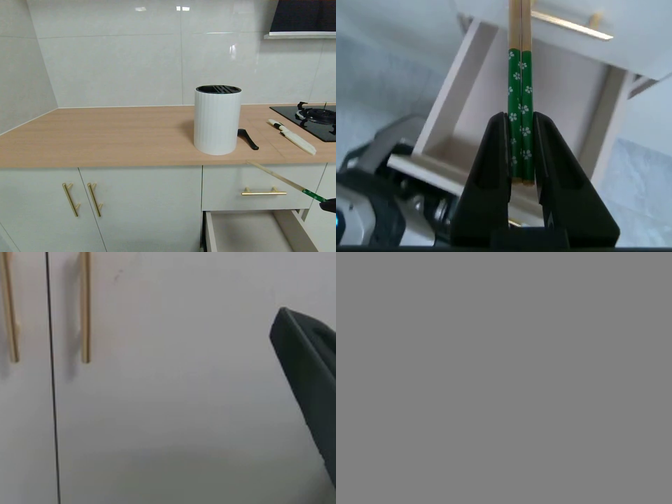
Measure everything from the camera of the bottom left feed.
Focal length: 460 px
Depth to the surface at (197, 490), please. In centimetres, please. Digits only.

69.9

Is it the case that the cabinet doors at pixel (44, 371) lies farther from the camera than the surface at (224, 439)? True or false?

false

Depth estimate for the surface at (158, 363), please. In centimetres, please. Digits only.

53.4

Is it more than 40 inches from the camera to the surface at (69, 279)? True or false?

false

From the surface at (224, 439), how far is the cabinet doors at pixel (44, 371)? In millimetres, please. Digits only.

262

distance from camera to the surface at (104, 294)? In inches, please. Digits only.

18.2

